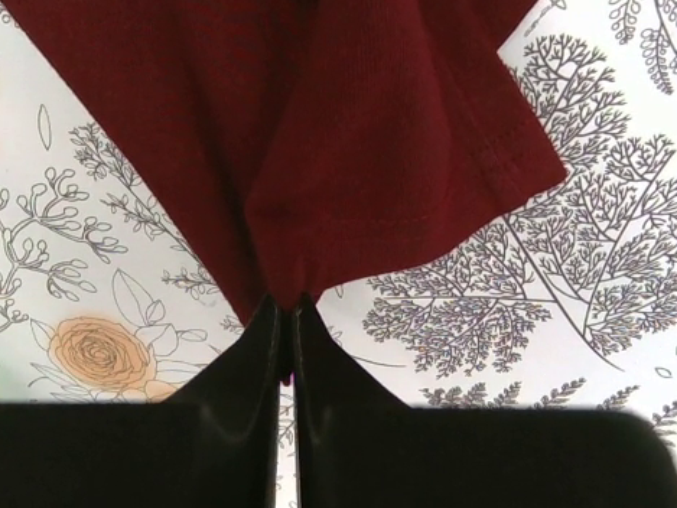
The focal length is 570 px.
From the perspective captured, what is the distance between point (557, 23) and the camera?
0.436 feet

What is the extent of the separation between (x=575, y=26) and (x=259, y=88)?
76 mm

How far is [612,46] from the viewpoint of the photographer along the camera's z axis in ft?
0.45

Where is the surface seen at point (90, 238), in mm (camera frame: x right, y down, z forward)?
(-80, -5, 176)

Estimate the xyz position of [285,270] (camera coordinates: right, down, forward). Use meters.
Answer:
(-0.015, 0.005, 0.159)

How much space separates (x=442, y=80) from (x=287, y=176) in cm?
4.5

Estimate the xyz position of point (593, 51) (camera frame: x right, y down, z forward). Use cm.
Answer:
(6.0, -4.8, 13.6)

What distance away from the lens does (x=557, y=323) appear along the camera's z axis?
0.615 feet

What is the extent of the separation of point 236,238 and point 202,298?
1.32 inches

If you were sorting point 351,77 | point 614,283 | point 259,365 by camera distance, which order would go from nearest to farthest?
point 259,365 → point 351,77 → point 614,283

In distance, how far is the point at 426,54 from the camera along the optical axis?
0.430 feet

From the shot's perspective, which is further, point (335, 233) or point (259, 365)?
point (335, 233)

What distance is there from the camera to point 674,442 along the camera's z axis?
0.714ft

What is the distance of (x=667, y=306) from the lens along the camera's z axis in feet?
0.59

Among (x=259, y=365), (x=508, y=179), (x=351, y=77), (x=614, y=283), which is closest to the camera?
(x=259, y=365)

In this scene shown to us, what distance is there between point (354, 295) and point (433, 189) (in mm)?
50

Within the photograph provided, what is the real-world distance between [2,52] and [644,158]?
17.2cm

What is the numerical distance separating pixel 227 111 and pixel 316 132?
2.5 cm

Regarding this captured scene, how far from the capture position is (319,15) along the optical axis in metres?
0.13

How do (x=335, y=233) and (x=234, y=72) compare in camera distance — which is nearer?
(x=234, y=72)

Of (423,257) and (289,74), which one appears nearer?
(289,74)

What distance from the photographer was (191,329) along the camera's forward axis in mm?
198

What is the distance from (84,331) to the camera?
201mm
